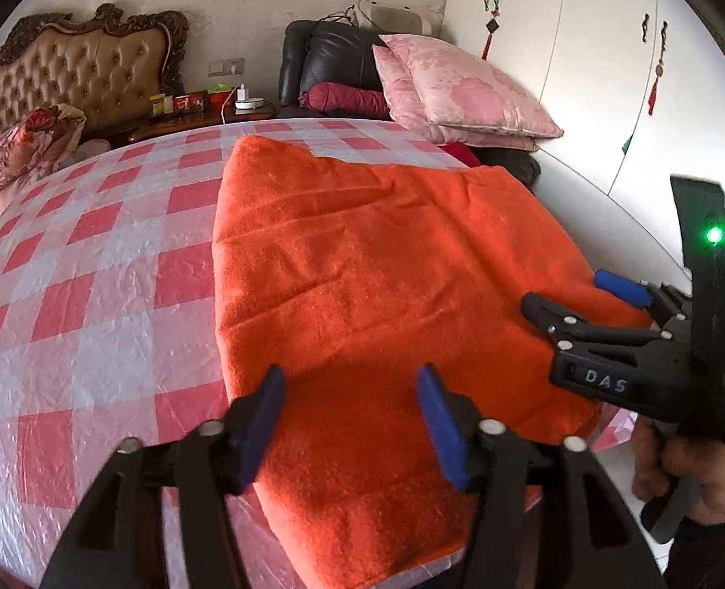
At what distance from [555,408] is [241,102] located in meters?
1.313

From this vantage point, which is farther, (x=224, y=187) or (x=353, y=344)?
(x=224, y=187)

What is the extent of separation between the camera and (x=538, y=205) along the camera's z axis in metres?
0.244

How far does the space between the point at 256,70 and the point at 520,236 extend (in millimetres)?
1494

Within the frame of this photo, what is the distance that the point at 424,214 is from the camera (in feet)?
0.702

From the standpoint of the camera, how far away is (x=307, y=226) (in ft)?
0.589

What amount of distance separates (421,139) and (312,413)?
0.496m

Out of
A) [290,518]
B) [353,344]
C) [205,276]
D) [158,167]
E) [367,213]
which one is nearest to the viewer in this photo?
[290,518]

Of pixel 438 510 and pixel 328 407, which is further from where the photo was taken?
pixel 328 407

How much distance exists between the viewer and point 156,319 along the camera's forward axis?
0.456ft

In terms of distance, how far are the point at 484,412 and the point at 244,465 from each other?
0.101 m

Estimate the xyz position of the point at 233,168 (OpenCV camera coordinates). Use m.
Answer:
(-0.095, -0.094, 0.190)

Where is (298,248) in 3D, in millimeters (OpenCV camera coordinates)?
(-38, -27, 170)

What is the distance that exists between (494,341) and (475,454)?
0.093 metres

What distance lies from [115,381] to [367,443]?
130 mm

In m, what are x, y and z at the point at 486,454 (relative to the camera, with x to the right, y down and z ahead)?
(0.034, 0.043, 0.067)

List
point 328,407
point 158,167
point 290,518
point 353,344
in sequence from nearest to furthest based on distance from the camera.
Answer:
point 290,518 → point 328,407 → point 353,344 → point 158,167

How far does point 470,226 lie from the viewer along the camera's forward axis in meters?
0.214

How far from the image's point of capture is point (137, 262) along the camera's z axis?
16.6cm

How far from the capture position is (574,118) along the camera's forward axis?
2.203 ft

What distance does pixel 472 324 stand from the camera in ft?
0.507

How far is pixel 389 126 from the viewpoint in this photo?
0.504 m

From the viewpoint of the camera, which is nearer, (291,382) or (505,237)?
(291,382)
